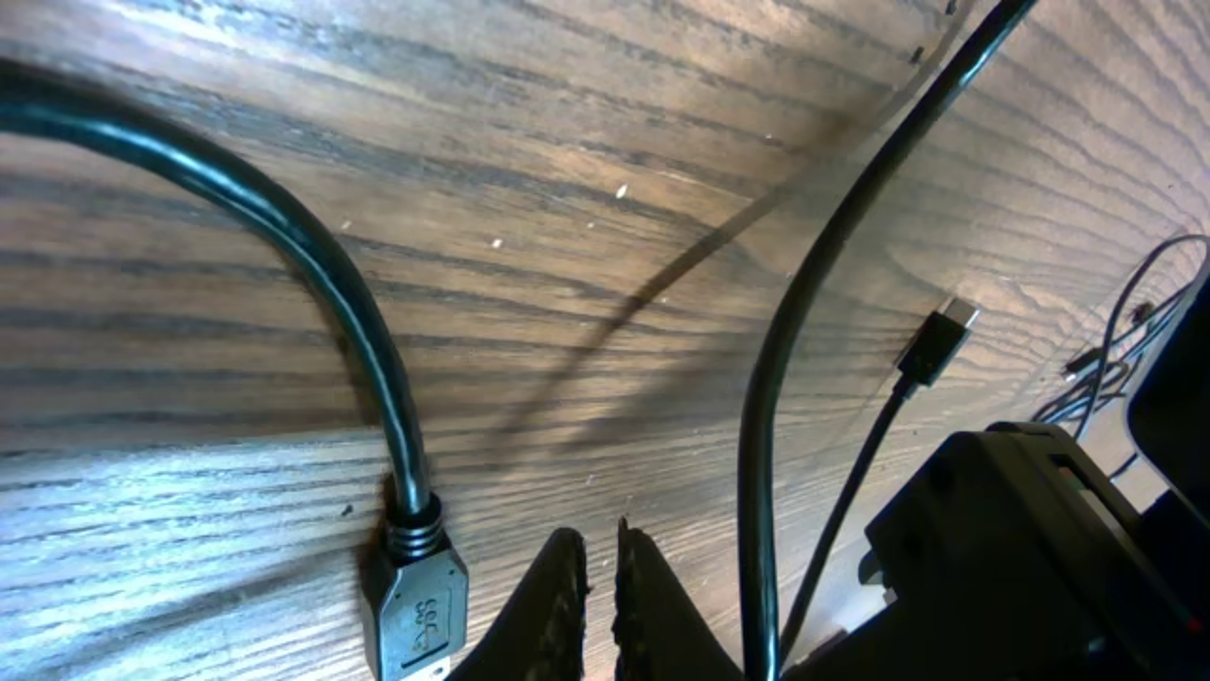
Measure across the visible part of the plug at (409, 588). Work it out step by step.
Actual size ≈ 1.7 cm
Endpoints: (362, 588), (467, 588)
Size in the image = 467 - 362 = 105 px
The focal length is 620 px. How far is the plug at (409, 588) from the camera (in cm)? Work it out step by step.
Distance from the camera = focal length × actual size / size in the image = 620 × 1.7 / 105 = 10.0 cm
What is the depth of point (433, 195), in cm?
6.9
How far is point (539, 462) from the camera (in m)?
0.11
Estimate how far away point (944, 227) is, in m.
0.16
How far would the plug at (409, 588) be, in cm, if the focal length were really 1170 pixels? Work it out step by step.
Distance from the camera = focal length × actual size / size in the image = 1170 × 1.7 / 105 = 18.9 cm
